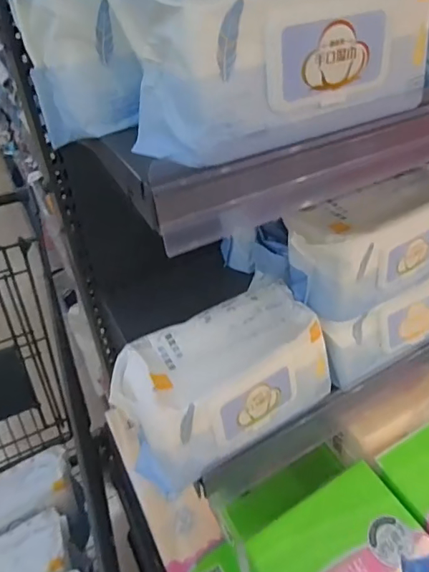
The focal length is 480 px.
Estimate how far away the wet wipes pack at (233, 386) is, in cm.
49.3
